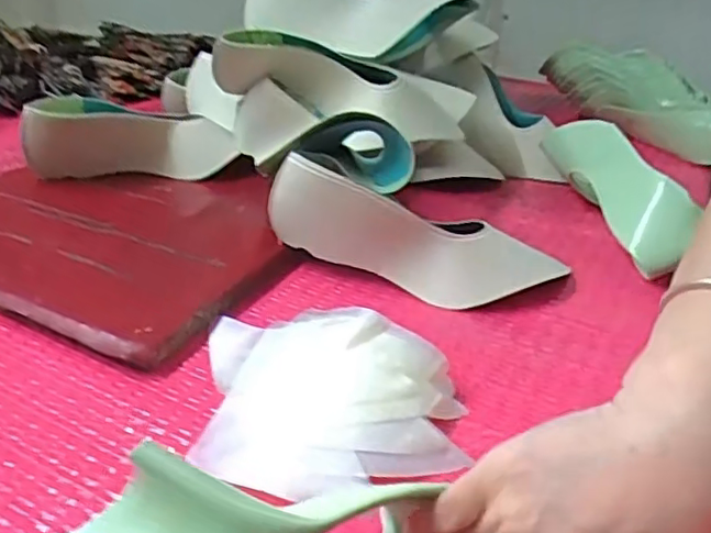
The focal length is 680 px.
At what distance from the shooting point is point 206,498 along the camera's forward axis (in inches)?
8.13

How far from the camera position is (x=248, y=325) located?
0.493 metres

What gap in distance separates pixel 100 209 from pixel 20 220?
0.065 meters

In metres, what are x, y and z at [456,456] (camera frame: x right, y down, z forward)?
(0.057, 0.107, 0.383)

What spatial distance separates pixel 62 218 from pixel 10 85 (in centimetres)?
35.8

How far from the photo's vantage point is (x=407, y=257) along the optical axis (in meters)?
0.556

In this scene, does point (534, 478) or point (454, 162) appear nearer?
point (534, 478)

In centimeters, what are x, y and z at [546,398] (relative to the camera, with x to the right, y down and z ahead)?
(12.5, 8.6, 44.4)

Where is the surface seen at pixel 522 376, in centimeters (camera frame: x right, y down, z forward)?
(11.4, 7.5, 46.5)

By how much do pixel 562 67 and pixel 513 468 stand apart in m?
0.974

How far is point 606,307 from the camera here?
55.1 centimetres

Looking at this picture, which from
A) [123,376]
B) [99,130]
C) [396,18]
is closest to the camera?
[123,376]

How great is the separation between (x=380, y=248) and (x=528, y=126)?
1.234ft

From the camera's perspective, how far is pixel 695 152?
2.924 feet

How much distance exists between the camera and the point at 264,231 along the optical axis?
23.10 inches

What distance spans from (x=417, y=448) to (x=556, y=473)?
0.162 meters

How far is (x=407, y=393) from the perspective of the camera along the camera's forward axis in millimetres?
402

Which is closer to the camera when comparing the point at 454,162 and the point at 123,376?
the point at 123,376

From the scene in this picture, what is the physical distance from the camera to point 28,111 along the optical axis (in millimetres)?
609

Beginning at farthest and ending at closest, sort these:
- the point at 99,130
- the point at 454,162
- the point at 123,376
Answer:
the point at 454,162, the point at 99,130, the point at 123,376

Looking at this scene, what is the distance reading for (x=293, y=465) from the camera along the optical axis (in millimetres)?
359

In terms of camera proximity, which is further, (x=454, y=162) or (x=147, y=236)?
(x=454, y=162)

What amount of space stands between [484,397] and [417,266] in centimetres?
14.9
